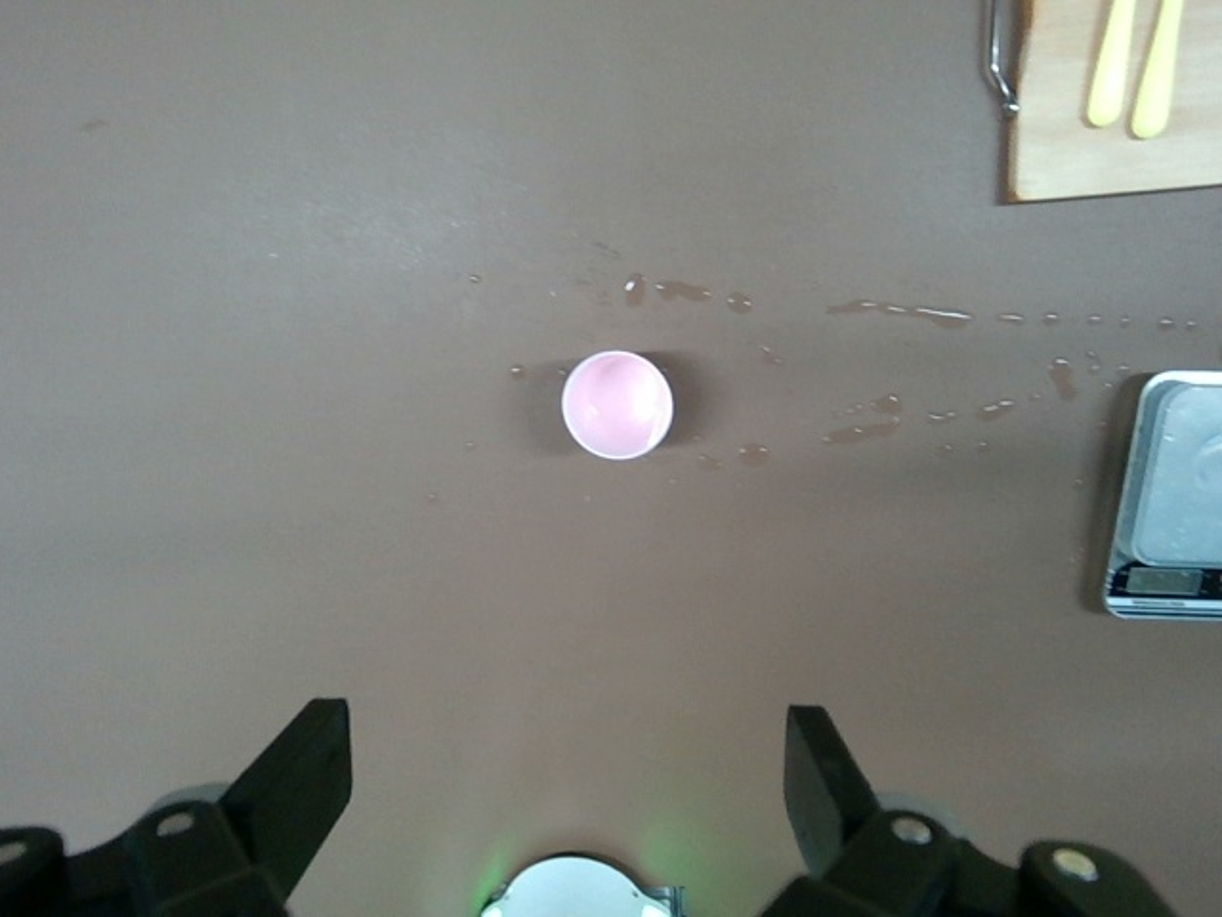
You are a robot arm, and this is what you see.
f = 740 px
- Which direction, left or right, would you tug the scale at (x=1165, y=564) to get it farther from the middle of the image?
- Right
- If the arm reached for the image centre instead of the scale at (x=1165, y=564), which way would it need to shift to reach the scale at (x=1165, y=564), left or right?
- Right
